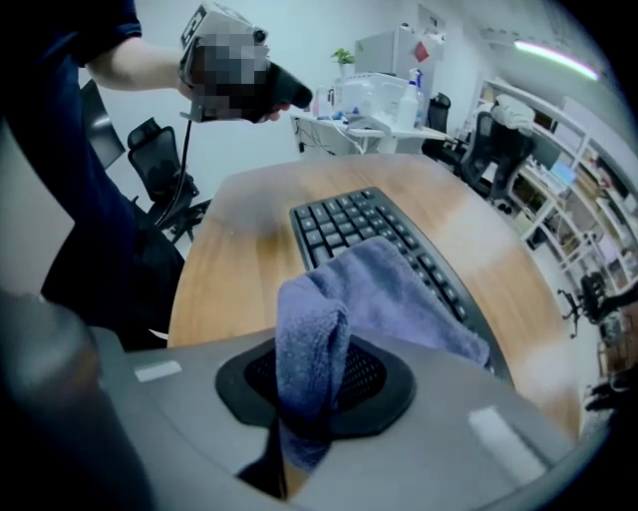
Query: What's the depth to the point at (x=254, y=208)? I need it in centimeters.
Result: about 23.3 cm
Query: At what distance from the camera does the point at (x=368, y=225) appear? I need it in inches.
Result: about 6.6 in
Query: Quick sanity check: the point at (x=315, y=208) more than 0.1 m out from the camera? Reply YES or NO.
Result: YES
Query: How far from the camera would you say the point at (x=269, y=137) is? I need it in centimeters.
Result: about 123.5 cm
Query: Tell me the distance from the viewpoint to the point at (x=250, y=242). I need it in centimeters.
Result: about 18.7 cm
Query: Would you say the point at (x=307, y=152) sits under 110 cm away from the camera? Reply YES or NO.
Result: NO
